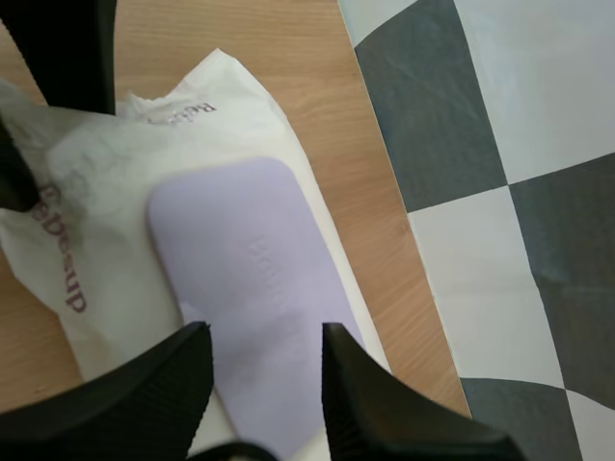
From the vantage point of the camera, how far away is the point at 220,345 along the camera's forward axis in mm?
131

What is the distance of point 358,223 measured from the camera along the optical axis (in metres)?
0.291

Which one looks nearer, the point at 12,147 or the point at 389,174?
the point at 12,147

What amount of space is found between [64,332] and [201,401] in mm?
93

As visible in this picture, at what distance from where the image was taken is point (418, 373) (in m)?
0.301

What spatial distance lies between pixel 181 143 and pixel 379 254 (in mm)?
197

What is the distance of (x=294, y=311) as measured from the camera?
0.482 ft

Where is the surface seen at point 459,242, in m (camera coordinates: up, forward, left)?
(-0.010, 0.307, -0.125)

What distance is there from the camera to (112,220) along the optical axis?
0.124 m

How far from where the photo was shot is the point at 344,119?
304 millimetres

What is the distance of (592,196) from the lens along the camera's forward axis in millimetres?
226

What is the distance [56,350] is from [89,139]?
0.314 feet

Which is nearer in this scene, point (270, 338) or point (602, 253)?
point (270, 338)

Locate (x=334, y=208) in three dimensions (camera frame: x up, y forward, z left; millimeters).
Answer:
(16, 279, -20)

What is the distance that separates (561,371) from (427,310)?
0.343ft

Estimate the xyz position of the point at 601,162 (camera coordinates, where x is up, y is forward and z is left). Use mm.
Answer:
(40, 218, -174)

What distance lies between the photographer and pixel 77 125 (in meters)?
0.132

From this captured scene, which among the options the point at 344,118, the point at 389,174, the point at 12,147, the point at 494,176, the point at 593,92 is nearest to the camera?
the point at 12,147

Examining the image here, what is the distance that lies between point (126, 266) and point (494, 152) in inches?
10.21

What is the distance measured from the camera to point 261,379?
13.6 centimetres

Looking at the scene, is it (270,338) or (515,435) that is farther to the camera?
(515,435)

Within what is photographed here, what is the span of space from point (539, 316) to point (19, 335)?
31.6 cm

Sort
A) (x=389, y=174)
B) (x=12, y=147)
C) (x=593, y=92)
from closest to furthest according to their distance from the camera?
(x=12, y=147), (x=593, y=92), (x=389, y=174)
